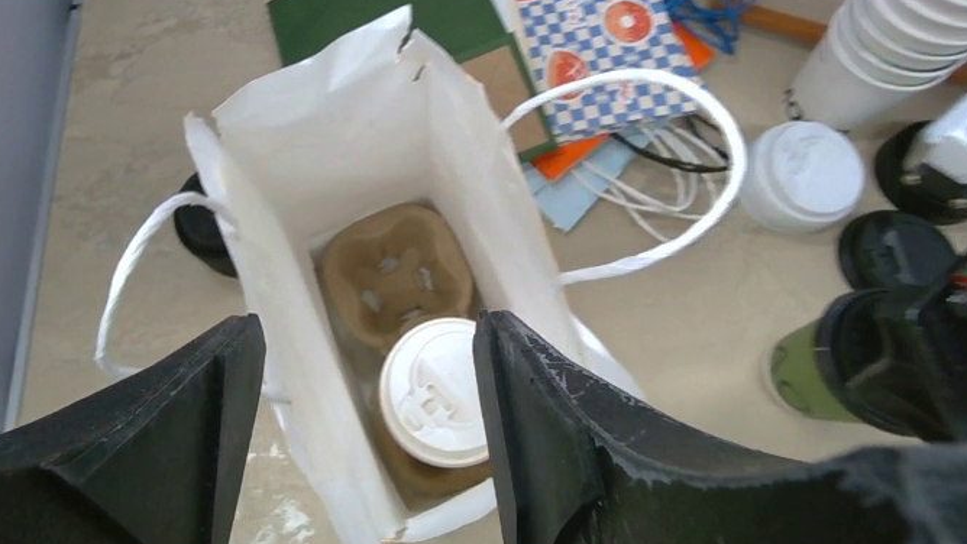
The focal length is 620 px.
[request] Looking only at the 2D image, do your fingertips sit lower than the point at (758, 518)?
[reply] No.
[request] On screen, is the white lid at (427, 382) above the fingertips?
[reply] No.
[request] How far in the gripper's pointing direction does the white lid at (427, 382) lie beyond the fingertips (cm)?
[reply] Approximately 9.7 cm.
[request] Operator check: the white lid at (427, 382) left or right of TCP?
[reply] From what I can see, right.
